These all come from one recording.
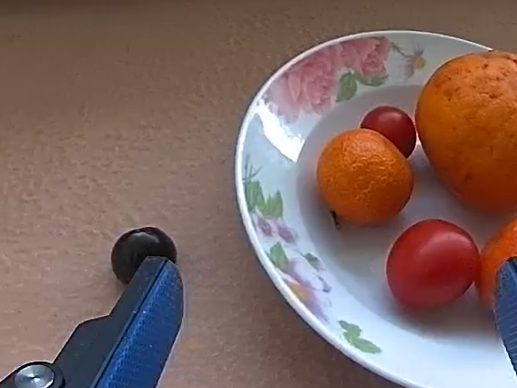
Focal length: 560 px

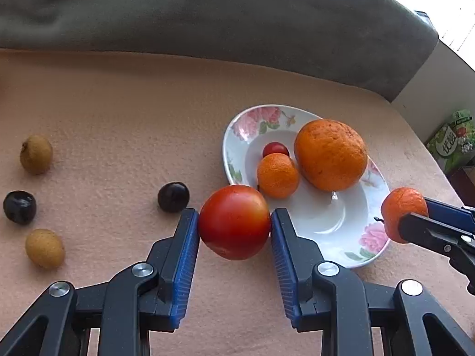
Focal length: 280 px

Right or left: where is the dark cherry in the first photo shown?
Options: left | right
left

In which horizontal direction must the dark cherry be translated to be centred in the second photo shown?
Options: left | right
right

